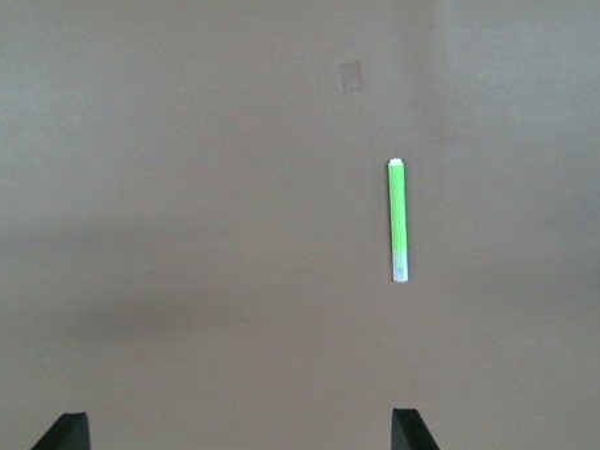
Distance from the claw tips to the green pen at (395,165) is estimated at 41.6 centimeters.
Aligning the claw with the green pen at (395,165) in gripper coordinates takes 13.6 centimeters to the right and 9.4 centimeters up.
